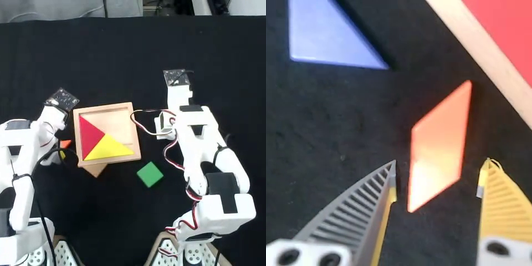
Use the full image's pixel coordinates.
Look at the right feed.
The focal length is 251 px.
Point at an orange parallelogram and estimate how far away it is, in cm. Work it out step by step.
Position in the image: (440, 145)
Opposite edges: (410, 142), (464, 149)
Size in the image = sqrt((464 - 410)^2 + (149 - 142)^2) = 54 px
Real size: about 2.7 cm
Distance = focal length * real size / size in the image = 251 * 2.7 / 54 = 12.6 cm
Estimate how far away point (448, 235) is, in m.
0.144
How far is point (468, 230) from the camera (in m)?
0.141
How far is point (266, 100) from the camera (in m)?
0.138
